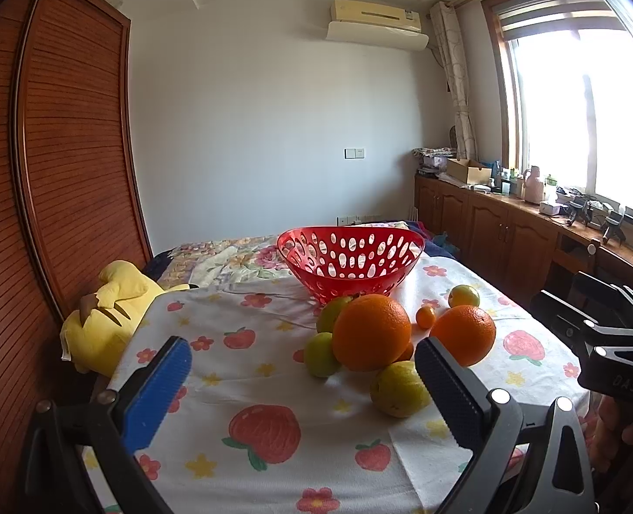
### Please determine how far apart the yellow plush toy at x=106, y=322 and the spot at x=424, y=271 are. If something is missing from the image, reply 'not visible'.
73 centimetres.

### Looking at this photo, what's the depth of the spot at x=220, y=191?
207 centimetres.

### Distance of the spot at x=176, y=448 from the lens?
20 centimetres.

